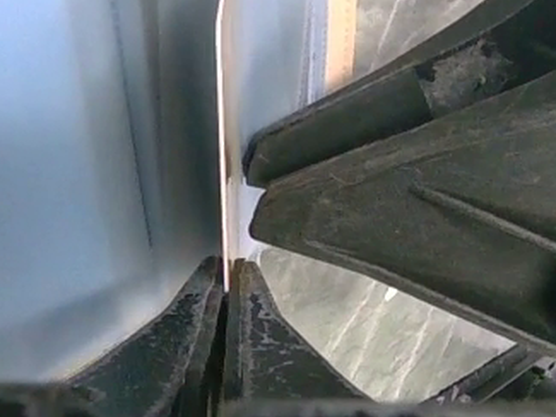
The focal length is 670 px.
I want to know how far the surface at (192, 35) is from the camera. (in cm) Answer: 15.6 centimeters
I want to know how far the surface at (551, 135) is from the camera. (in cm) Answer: 14.1 centimeters
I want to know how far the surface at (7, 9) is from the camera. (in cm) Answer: 12.2 centimeters
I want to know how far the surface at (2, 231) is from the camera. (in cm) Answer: 13.4 centimeters
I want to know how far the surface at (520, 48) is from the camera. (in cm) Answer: 16.1 centimeters
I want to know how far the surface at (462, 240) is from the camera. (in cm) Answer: 15.3 centimeters
